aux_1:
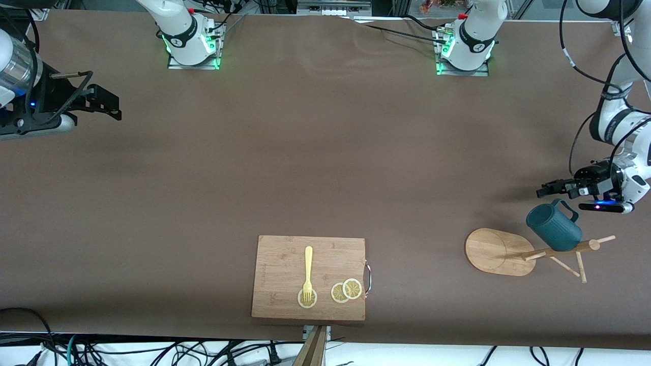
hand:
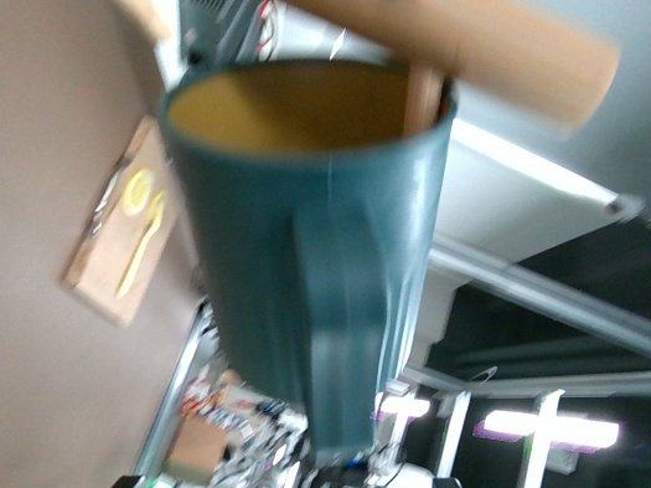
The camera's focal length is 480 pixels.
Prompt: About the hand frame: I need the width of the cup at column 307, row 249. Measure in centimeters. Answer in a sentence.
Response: The width across the cup at column 307, row 249 works out to 7.4 centimetres.

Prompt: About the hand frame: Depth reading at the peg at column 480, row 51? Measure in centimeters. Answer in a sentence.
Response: Seen from the camera, the peg at column 480, row 51 lies at a depth of 12.0 centimetres.

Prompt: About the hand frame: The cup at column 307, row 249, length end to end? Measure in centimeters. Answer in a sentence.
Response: The overall length of the cup at column 307, row 249 works out to 11.9 centimetres.

